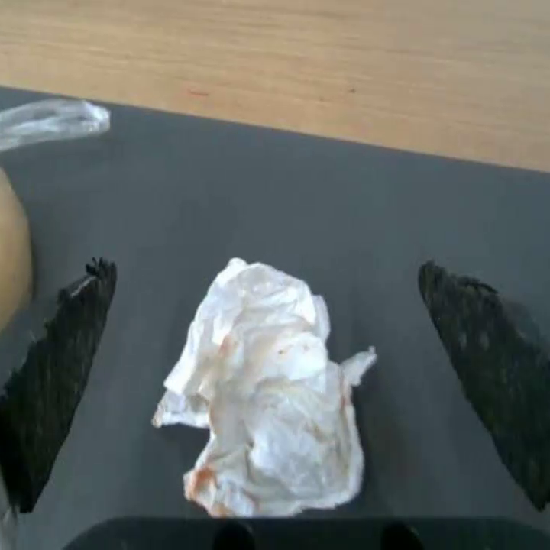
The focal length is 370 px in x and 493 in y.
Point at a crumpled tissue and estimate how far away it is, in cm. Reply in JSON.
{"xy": [269, 389], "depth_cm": 11.1}
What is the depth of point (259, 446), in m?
0.108
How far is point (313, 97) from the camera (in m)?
0.244
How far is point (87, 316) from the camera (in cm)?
10.2
